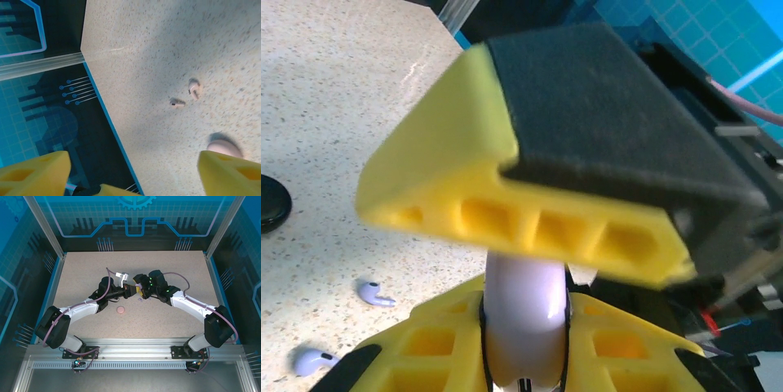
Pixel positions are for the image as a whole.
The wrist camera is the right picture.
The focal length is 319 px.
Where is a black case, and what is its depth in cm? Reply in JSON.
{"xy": [270, 202], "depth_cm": 23.3}
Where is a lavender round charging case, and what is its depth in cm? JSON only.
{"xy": [524, 315], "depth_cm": 6.8}
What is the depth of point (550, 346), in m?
0.070
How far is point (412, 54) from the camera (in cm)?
51.7
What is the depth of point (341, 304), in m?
0.244
